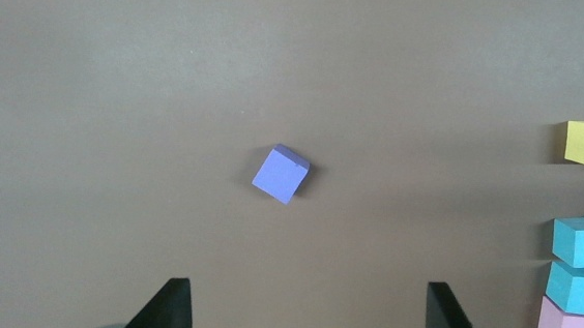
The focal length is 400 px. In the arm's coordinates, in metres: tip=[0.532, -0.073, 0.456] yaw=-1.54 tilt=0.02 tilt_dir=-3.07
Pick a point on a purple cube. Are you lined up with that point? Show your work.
Purple cube: at (284, 170)
Where the gripper would land: (328, 158)
Error right in the picture: about -0.061 m
Error up in the picture: about -0.008 m
Picture right, in the arm's axes = (cos(yaw), sin(yaw)) = (cos(-1.54), sin(-1.54)) = (0.031, -1.000)
Picture up, in the arm's axes = (-sin(yaw), cos(yaw)) = (1.000, 0.031)
Move = error right * picture right + error up * picture up = -0.061 * (0.031, -1.000) + (-0.008) * (1.000, 0.031) = (-0.010, 0.061) m
New position = tip + move = (0.532, -0.073) + (-0.010, 0.061) = (0.522, -0.012) m
Distance to move = sqrt((-0.010)^2 + 0.061^2) = 0.062 m
Lined up (within 0.02 m)? 0.062 >= 0.02, so no
